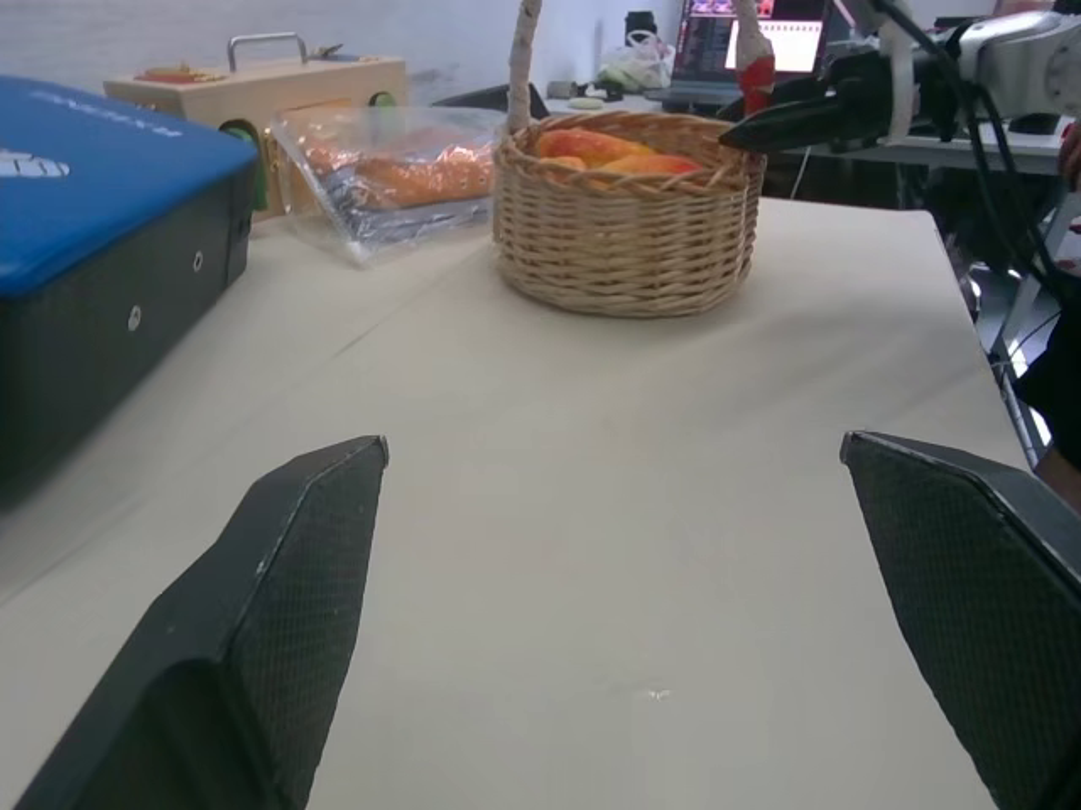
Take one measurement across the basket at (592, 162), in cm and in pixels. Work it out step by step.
Physical size ≈ 18.1 cm
Endpoints: (496, 146), (761, 191)
Size in pixels = sqrt((761 - 496)^2 + (191 - 146)^2) = 269 px
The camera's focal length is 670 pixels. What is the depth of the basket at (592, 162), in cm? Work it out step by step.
Depth = focal length * physical size / size in pixels = 670 * 18.1 / 269 = 45.1 cm
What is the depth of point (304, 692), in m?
0.07
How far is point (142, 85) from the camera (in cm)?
56.2
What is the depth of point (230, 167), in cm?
42.3
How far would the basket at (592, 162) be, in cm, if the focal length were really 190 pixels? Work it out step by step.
Depth = focal length * physical size / size in pixels = 190 * 18.1 / 269 = 12.8 cm
